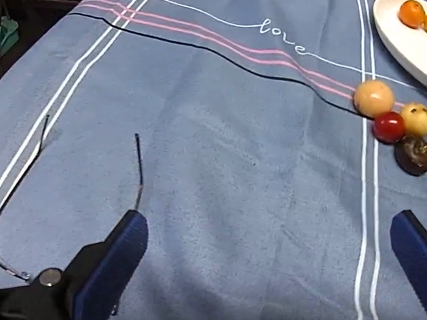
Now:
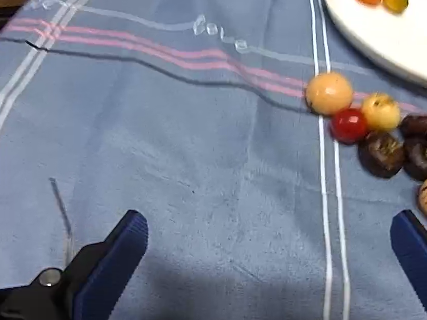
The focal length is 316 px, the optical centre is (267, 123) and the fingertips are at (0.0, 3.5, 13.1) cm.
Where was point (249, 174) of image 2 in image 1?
[304, 154]
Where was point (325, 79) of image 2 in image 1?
[371, 85]
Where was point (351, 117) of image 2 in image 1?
[391, 120]
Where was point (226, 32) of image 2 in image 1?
[287, 35]
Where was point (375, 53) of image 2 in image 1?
[415, 68]
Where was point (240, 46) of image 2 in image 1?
[299, 49]
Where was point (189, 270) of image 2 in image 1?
[246, 229]
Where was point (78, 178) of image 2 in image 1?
[150, 142]
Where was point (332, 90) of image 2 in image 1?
[376, 95]
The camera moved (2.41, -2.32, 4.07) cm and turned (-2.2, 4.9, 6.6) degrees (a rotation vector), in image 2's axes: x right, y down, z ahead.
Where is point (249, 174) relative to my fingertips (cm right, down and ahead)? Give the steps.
Same point in image 1: (304, 154)
Lens distortion: small
Corrected for the turn = (304, 154) rotated by (2.2, -4.9, -6.6) degrees = (279, 139)
Parallax in y = 139 − 174 = -35 px
Pixels from centre = 139 − 123 = 16 px
Depth = (focal length × move down − pixels from centre × move ahead) / parallax = (316 × (-2.32) − 16 × 4.07) / (-35) = (-733.12 − 65.12) / (-35) = -798.24 / (-35) = 22.8 cm
Right of the camera = (x − centre x) × depth / focal length = (249 − 267) × 22.8 / 316 = -1.3 cm
Down from the camera = (y − centre y) × depth / focal length = (174 − 123) × 22.8 / 316 = 3.7 cm
Offset = (right, down, depth) − fingertips = (-1.3, 3.7, 22.8) − (0.0, 3.5, 13.1) = (-1.3, 0.2, 9.7) cm
Is that point where the fingertips would close? no
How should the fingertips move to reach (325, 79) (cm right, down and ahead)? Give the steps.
Same point in image 1: (371, 85)
Lens distortion: too large to triangulate
Depth ≈ 28.6 cm
Right of the camera = (x − centre x) × depth / focal length = (325 − 267) × 28.6 / 316 = 5.2 cm
Down from the camera = (y − centre y) × depth / focal length = (79 − 123) × 28.6 / 316 = -4.0 cm
Offset = (right, down, depth) − fingertips = (5.2, -4.0, 28.6) − (0.0, 3.5, 13.1) = (5.2, -7.5, 15.5) cm
Is that point where the fingertips would close? no
